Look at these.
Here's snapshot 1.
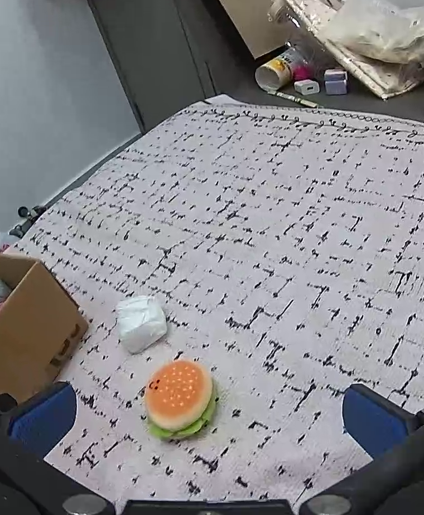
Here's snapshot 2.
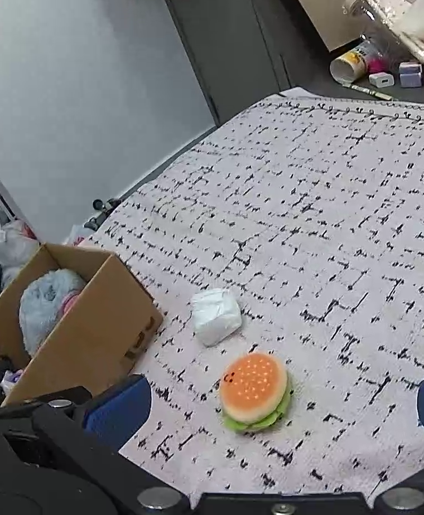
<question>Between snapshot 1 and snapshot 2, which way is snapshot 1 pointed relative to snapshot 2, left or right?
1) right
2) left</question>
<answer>1</answer>
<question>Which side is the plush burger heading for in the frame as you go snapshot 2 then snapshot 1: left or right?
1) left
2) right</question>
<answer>1</answer>
